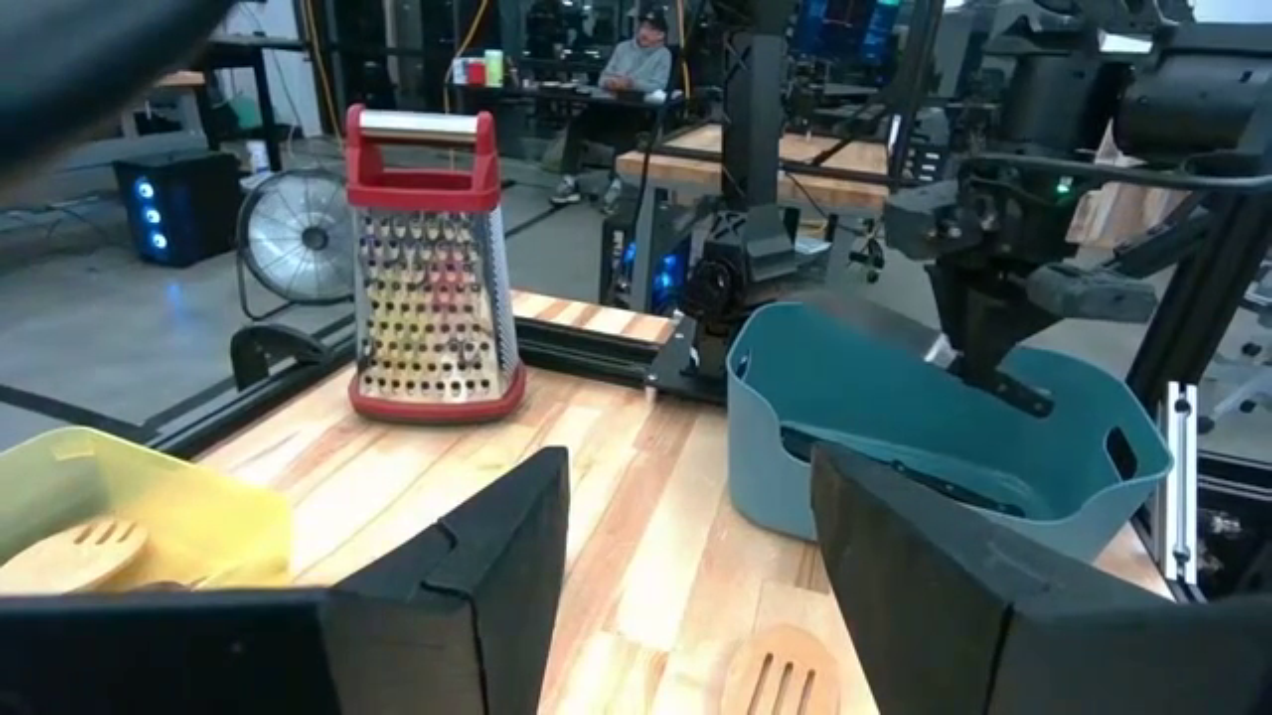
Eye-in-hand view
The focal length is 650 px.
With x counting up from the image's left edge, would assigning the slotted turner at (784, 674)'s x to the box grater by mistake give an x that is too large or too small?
too large
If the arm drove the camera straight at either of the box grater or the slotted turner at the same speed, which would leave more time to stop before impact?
the box grater
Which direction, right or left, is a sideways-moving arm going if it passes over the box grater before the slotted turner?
right
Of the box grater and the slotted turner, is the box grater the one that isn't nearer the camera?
yes
